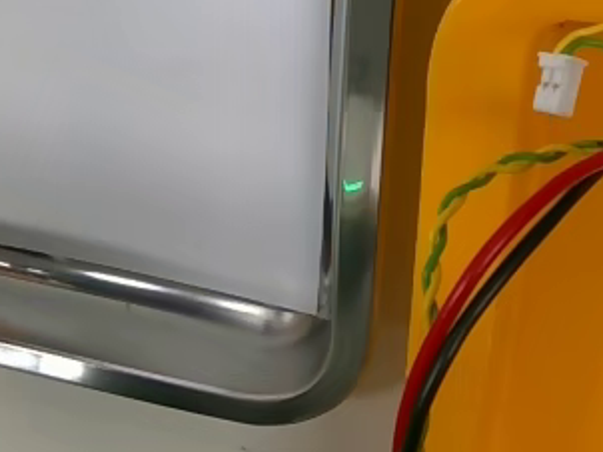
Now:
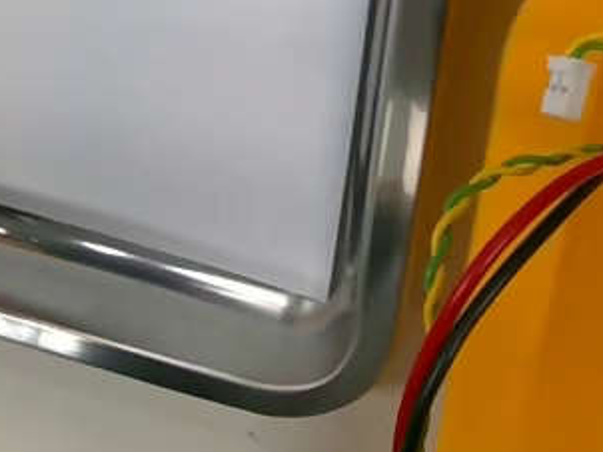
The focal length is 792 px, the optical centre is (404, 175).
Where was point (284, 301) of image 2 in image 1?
[266, 314]
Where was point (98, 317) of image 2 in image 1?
[89, 338]
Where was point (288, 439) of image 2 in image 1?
[281, 450]
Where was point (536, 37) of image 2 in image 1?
[459, 46]
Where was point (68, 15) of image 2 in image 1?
[46, 49]
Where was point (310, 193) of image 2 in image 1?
[284, 208]
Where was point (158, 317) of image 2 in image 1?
[146, 335]
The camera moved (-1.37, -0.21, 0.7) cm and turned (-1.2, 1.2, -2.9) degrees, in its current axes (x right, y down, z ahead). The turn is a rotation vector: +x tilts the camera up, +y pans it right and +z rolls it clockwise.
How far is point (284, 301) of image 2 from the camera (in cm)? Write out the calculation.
Same point in image 1: (266, 314)
Lens distortion: small
Without the rotation = (266, 314) rotated by (1.2, -1.2, 2.9) degrees = (243, 290)
Parallax in x = 243 - 284 = -41 px
Pixels from centre = 243 - 404 = -161 px
Depth = (focal length * move right - pixels from centre * move ahead) / parallax = (792 * (-1.37) - (-161) * 0.7) / (-41) = (-1085.04 - (-112.7)) / (-41) = -972.34 / (-41) = 23.7 cm
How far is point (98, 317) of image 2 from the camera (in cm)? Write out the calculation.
Same point in image 1: (89, 338)
Lens distortion: small
Without the rotation = (89, 338) rotated by (1.2, -1.2, 2.9) degrees = (63, 306)
Parallax in x = 63 - 98 = -35 px
Pixels from centre = 63 - 404 = -341 px
Depth = (focal length * move right - pixels from centre * move ahead) / parallax = (792 * (-1.37) - (-341) * 0.7) / (-35) = (-1085.04 - (-238.7)) / (-35) = -846.34 / (-35) = 24.2 cm
